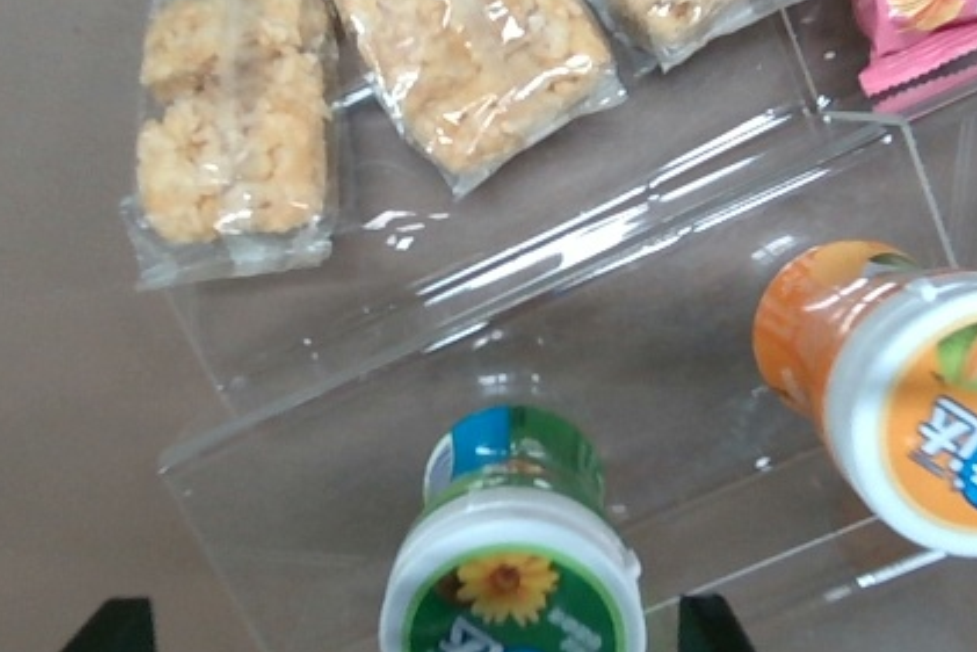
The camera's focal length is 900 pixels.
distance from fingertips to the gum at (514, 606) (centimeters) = 3.1
